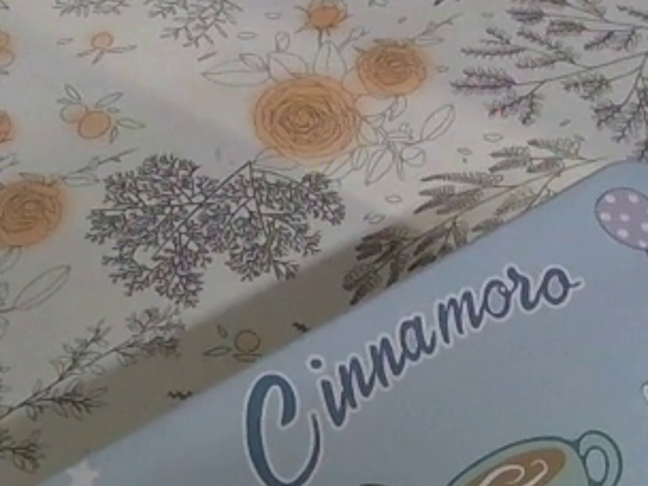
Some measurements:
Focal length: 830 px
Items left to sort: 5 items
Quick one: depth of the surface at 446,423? Close to 17.3 cm.
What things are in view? A light blue item with lettering and a cup drawing, and a floral-patterned surface.
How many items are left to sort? 5 items
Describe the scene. A pale cloth or covering printed with orange roses and dark, purplish sprigs fills most of the view. A light blue flat item with rounded corners lies over the lower right, showing large cursive lettering and a drawing of a cup. The image is slightly blurry, and a shadow runs along the blue item's edge.
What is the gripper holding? No gripper is visible.
